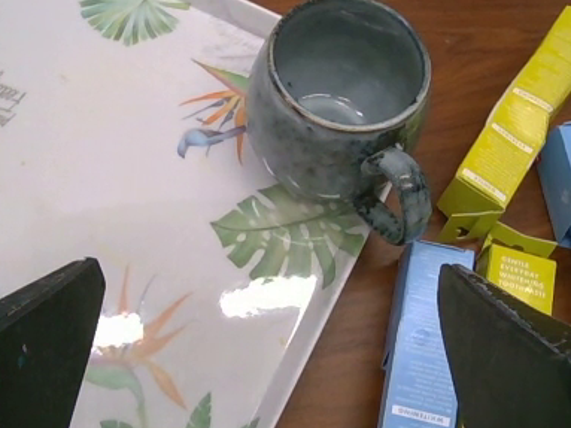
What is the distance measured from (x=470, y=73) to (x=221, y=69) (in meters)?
0.166

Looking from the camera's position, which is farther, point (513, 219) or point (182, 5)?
point (182, 5)

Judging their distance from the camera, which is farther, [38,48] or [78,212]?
[38,48]

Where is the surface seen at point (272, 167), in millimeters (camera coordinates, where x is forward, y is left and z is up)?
(310, 7, 25)

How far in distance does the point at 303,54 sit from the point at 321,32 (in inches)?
0.70

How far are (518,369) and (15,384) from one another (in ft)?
0.285

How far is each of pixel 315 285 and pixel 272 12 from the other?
17.8 cm

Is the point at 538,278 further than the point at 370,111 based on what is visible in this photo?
No

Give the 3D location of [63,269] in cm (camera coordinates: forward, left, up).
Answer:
(13.7, 5.2, -1.3)

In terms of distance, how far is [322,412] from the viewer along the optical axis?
0.303 m

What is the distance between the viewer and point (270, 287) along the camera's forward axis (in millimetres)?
321

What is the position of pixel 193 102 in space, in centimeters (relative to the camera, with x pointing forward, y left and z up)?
(35.9, 5.7, 7.0)

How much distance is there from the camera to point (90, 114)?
1.155 feet

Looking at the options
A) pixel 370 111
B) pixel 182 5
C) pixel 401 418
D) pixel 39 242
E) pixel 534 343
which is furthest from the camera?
pixel 182 5

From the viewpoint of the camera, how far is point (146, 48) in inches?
14.63

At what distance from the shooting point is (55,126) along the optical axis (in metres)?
0.348

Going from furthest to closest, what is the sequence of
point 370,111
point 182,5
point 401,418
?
1. point 182,5
2. point 370,111
3. point 401,418

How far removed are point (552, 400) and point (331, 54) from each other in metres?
0.266

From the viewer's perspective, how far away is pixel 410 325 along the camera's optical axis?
0.285 metres

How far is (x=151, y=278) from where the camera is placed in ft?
1.047

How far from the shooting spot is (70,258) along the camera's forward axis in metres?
0.320

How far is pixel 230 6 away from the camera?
37.7 centimetres

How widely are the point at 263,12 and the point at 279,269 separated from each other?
0.168 metres
